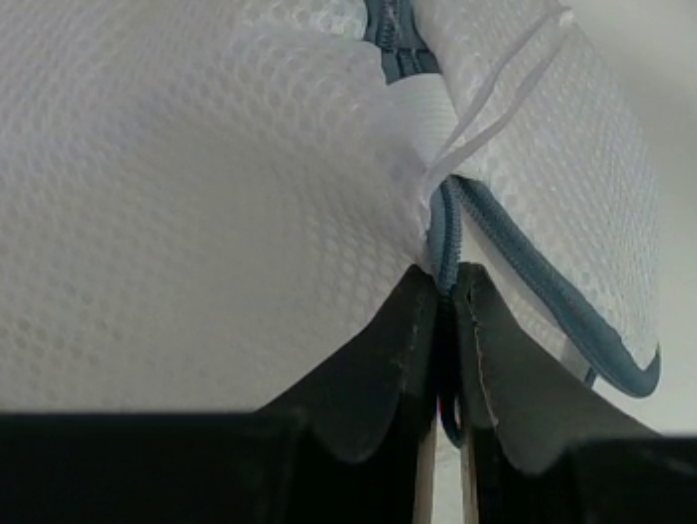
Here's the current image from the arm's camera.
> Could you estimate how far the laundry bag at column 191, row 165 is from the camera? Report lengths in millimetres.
162 mm, roughly.
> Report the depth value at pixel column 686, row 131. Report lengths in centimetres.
I'd say 36.6 cm.
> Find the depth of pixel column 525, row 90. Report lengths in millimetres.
Approximately 149 mm.
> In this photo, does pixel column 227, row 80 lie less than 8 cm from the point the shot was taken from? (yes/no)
no
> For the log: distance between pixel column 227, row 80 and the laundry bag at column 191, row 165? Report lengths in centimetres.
Looks like 2.1 cm.
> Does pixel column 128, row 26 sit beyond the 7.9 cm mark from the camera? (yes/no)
yes
